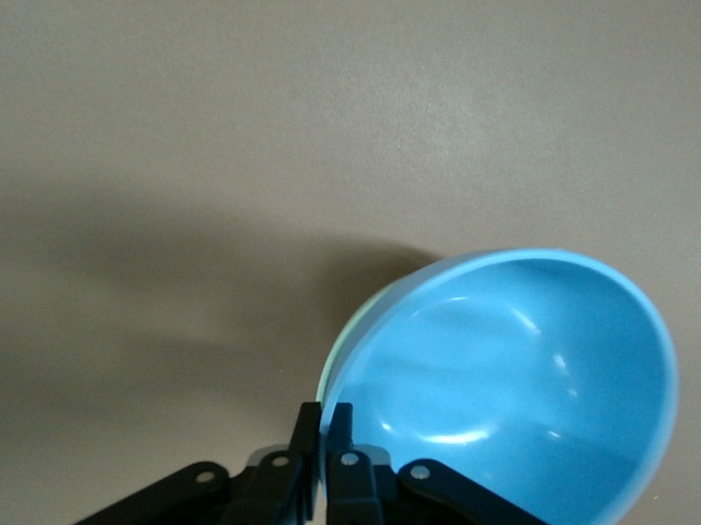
How far is pixel 677,301 from where the picture was taken? 25.0 centimetres
I'd like to know the distance between the blue bowl at 515,372 and pixel 119,304. 19.0 centimetres
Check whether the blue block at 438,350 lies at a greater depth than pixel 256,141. No blue block visible
